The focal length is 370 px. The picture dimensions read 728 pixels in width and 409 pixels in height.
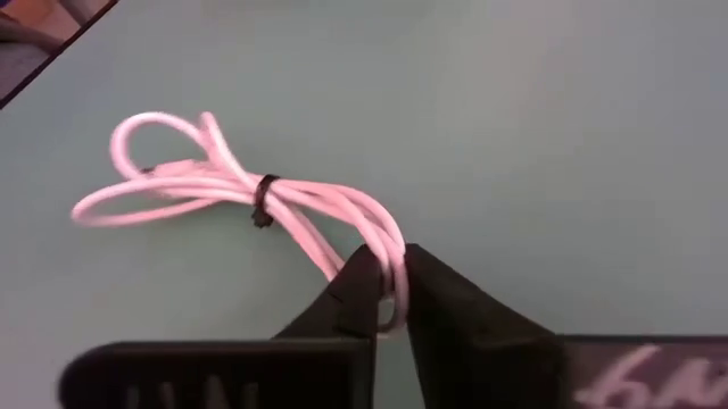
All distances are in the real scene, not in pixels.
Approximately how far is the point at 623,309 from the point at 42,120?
27.6 cm

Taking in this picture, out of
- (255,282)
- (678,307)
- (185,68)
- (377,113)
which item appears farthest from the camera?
(185,68)

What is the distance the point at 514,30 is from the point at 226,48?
5.73 inches

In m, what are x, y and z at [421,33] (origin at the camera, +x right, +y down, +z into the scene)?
(0.028, -0.077, 0.171)

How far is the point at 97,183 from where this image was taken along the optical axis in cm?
16.6

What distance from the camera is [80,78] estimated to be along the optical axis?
216mm

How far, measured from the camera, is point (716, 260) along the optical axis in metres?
0.097

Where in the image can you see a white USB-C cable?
(216,186)

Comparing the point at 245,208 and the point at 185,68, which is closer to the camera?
the point at 245,208

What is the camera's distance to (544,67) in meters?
0.144

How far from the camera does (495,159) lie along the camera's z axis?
5.04 inches

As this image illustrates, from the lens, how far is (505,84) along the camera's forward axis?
144 mm

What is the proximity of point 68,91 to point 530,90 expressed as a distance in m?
0.245

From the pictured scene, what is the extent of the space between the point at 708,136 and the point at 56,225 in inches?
9.73

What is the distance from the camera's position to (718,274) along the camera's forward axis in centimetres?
9.6

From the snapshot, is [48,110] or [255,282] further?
[48,110]

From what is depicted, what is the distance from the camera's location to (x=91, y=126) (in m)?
0.189

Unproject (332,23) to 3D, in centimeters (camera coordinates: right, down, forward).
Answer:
(-1.5, -9.2, 19.0)
